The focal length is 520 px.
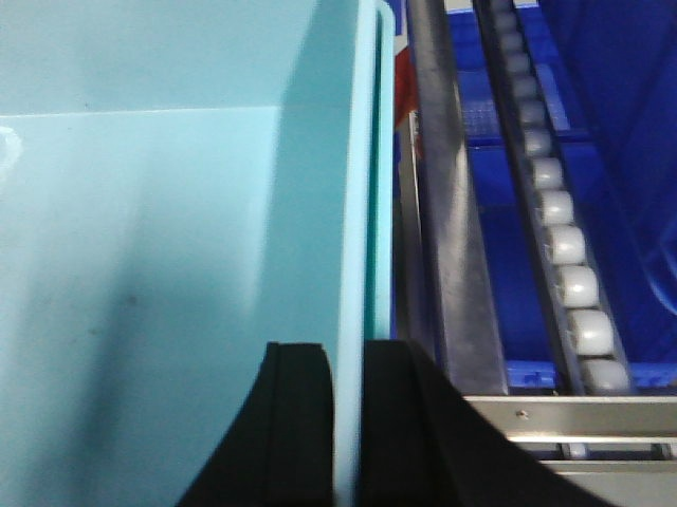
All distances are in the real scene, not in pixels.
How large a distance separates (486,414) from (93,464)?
0.666 ft

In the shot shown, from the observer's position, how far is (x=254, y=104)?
23.7 centimetres

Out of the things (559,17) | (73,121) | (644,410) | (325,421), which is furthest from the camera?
(559,17)

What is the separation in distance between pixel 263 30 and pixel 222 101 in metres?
0.042

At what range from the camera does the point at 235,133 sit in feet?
0.767

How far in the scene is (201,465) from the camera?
0.206 metres

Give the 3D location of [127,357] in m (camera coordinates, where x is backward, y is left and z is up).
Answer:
(-0.213, 0.085, -0.049)

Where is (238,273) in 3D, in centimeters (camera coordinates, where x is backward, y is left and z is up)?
(-22.3, 4.2, -1.6)

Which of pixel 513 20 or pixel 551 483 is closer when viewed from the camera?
pixel 551 483

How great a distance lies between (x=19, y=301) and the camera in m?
0.222

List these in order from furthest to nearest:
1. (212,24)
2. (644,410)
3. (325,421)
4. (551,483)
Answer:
(644,410)
(212,24)
(325,421)
(551,483)

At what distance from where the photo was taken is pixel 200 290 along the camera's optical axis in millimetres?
220

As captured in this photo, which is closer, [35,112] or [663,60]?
[35,112]

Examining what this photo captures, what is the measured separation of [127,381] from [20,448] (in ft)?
0.166

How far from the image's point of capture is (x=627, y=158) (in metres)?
0.430

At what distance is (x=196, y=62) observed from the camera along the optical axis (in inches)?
8.70

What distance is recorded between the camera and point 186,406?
8.03 inches

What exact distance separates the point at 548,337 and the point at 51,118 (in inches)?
12.92

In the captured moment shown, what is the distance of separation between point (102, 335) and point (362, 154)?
142 mm

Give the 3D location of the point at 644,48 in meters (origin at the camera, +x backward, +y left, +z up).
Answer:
(-0.377, -0.219, 0.135)

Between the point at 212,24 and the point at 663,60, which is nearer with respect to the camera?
the point at 212,24

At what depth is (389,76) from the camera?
0.173 metres

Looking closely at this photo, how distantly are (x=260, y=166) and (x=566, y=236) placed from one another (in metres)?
0.264
